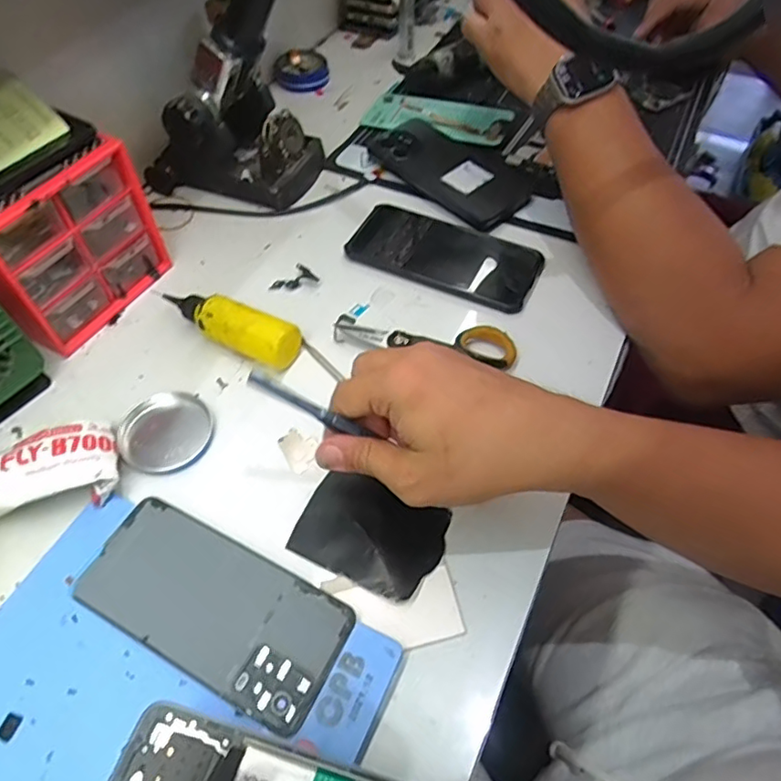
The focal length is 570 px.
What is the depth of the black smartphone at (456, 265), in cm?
50.9
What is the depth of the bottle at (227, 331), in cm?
44.8
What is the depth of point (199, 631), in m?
0.33
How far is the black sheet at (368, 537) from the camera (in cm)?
36.5
